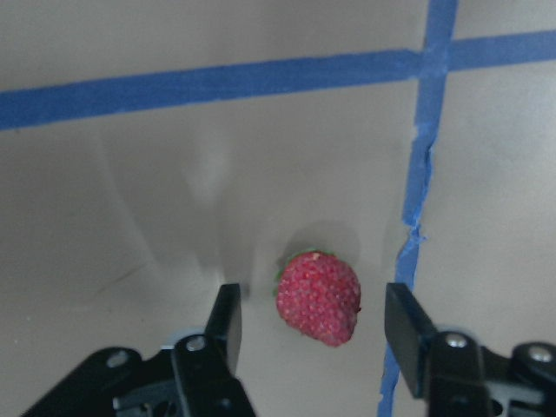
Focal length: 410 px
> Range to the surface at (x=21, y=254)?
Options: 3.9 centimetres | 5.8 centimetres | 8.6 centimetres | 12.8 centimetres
12.8 centimetres
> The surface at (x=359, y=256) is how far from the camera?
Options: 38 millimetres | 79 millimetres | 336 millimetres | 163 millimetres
163 millimetres
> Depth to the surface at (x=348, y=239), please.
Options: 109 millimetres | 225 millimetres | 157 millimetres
157 millimetres
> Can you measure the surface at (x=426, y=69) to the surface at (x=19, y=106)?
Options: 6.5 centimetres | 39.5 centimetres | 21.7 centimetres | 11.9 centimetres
11.9 centimetres
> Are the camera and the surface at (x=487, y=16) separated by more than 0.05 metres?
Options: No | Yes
Yes
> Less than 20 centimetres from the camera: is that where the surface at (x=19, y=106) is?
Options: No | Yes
Yes
